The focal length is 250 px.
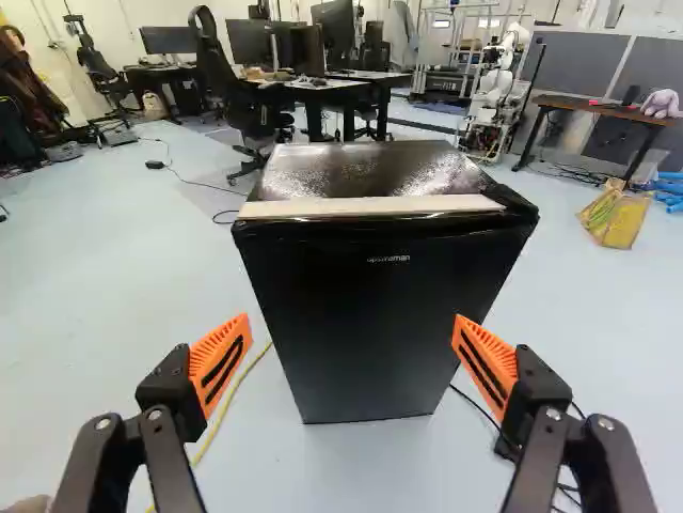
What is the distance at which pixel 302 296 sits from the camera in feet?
1.53

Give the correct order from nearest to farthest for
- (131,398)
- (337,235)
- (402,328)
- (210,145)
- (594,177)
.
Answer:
(337,235) < (402,328) < (131,398) < (594,177) < (210,145)

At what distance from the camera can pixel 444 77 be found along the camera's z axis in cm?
452.8

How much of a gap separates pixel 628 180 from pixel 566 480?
2.75 m

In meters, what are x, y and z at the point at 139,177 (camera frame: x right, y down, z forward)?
(-2.177, -0.913, 2.581)

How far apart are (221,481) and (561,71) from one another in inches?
150.06

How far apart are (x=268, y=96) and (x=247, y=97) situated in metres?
0.17

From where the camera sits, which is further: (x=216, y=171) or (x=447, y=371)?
(x=216, y=171)

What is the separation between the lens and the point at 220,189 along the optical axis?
235.2 centimetres

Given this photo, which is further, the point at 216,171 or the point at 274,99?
the point at 216,171

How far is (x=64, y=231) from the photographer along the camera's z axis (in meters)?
1.82

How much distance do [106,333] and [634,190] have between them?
3904 mm

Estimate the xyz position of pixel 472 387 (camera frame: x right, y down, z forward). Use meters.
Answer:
(0.466, 0.464, 0.979)

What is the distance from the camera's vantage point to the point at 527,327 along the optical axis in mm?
1209

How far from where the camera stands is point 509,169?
2.75m

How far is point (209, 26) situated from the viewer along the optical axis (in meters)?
1.66

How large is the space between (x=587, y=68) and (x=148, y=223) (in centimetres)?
399.2

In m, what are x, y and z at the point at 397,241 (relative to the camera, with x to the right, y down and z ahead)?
(0.073, -0.041, 0.402)

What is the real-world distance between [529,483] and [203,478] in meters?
1.03

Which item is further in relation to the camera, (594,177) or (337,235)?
(594,177)

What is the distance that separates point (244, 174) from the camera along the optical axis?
248.6cm

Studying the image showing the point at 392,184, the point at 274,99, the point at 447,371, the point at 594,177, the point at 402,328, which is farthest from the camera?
the point at 594,177

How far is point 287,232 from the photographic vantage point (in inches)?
15.27
